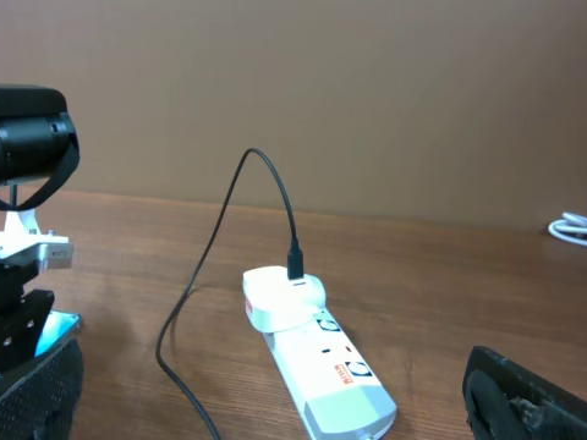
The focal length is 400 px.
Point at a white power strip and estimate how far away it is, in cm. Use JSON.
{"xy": [346, 407], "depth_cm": 27.8}
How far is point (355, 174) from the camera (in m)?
0.617
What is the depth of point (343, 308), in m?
0.419
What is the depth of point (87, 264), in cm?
48.3
